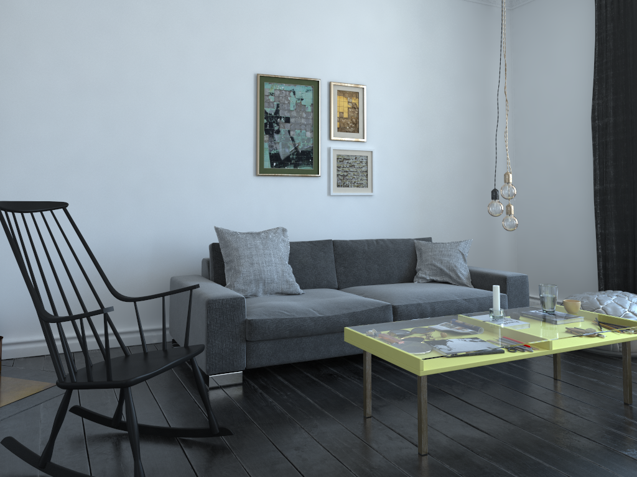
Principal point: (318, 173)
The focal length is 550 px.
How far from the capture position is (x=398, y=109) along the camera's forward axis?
4941mm

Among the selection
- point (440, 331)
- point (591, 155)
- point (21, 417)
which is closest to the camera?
point (21, 417)

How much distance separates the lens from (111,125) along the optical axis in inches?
152

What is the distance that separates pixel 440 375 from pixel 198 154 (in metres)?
2.28

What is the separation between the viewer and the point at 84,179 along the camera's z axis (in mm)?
3769

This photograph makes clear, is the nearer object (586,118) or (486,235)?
(586,118)

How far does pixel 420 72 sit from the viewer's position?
5.07 m

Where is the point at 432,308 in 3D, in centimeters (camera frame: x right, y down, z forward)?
(74, 88, 354)

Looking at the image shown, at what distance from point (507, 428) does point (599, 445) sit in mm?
364

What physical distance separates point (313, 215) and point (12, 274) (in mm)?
2197

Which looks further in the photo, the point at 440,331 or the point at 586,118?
the point at 440,331

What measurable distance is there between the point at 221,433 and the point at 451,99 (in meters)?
3.82

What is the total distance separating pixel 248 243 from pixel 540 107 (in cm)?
324

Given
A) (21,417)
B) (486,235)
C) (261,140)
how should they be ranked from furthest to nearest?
(486,235) > (261,140) > (21,417)

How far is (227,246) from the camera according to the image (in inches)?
142

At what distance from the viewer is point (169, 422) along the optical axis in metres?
2.49

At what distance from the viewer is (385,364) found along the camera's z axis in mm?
3377

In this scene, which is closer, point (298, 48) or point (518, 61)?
point (298, 48)

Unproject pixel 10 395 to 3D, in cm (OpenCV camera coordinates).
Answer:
(-159, 115, 283)

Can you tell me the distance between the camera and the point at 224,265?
375 cm

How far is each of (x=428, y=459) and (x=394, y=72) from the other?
3.47m

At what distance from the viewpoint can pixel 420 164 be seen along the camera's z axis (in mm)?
5016

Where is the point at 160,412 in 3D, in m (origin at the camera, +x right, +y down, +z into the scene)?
(-0.75, 1.14, 2.60)
